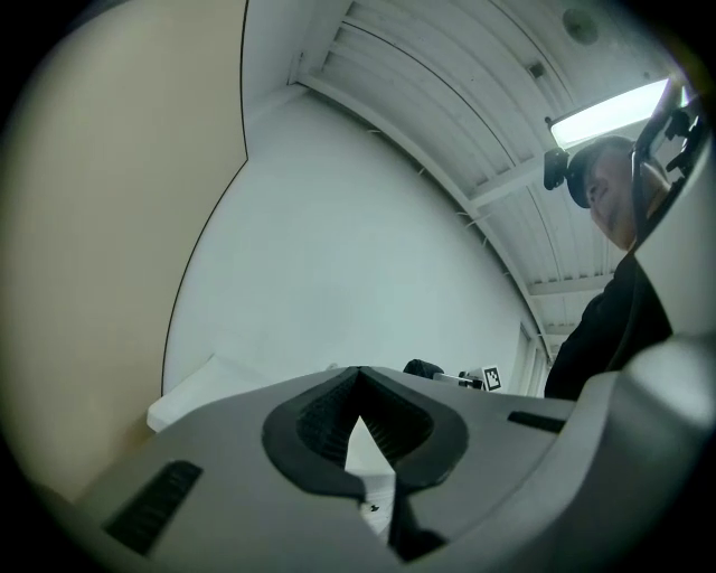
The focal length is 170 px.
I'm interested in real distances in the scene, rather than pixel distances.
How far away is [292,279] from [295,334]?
0.928 ft

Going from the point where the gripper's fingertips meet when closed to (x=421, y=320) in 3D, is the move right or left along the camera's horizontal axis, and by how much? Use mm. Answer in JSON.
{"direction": "right", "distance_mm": 444}

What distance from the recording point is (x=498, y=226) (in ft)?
5.420

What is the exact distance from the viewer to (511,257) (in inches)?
68.83

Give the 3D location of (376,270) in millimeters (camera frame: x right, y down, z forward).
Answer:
(112, -89, 1075)

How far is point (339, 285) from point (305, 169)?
0.791m

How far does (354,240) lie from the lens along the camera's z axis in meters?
1.039

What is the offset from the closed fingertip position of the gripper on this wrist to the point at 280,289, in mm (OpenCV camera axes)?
(-407, -27, 707)

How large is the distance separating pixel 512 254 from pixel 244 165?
115.44 inches

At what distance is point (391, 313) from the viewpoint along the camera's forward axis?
1.073m

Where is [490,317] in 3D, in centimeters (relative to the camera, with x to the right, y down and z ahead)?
(151.7, 38.3, 165.7)

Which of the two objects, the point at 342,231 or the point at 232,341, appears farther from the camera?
the point at 342,231

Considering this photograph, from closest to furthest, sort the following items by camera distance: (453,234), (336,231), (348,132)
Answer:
(336,231)
(348,132)
(453,234)

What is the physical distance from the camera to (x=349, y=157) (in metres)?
1.122

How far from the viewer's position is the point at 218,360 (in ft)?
2.054

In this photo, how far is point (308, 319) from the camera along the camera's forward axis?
854 mm

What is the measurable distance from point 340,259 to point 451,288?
101.5 centimetres

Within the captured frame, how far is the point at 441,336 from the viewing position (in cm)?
125.0

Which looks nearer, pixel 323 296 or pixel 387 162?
pixel 323 296

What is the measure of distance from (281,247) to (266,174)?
0.490 metres

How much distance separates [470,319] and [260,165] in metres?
2.091

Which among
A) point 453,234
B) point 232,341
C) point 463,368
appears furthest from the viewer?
point 453,234

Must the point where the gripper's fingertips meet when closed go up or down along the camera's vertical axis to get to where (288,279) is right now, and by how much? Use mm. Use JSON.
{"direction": "up", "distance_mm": 79}

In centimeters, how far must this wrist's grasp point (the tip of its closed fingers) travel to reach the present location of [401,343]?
105.9

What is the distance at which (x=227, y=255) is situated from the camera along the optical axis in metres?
0.718

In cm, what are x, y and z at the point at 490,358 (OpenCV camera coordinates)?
(151.9, 86.3, 158.1)
